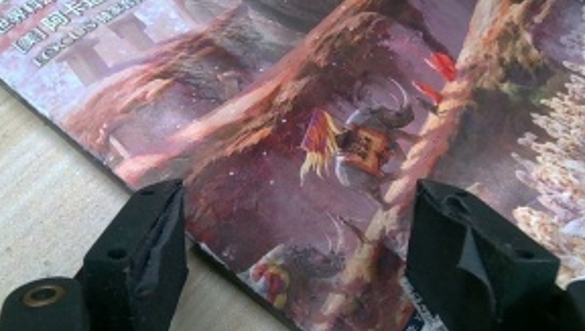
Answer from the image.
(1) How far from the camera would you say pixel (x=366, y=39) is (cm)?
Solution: 14.5
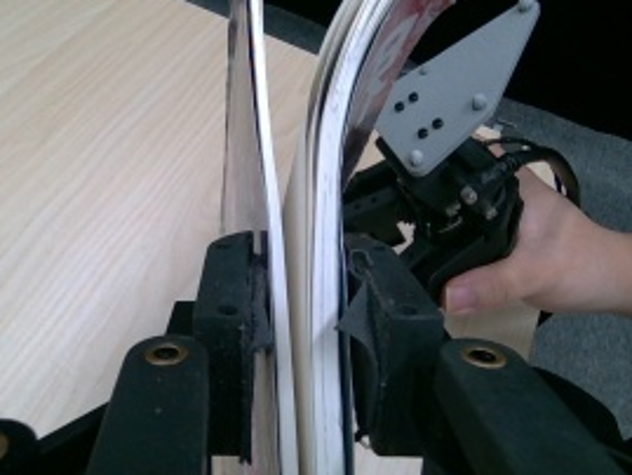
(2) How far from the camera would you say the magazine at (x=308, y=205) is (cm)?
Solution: 9.1
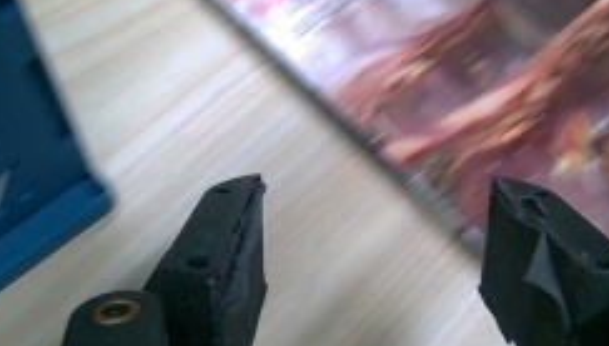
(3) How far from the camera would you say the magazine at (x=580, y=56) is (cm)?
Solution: 16.4
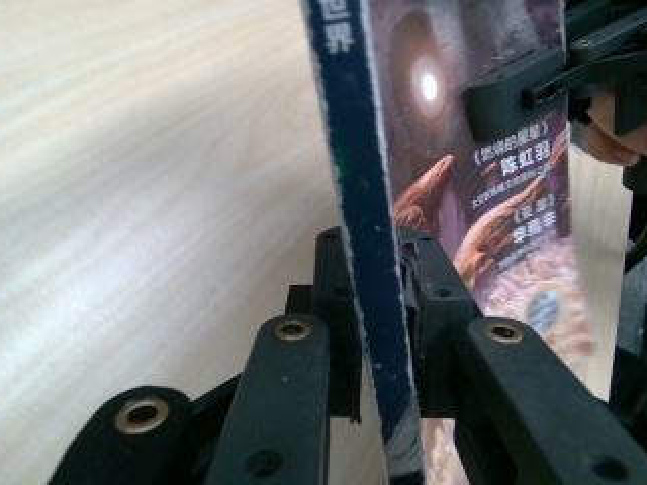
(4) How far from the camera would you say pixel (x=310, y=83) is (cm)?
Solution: 33.7
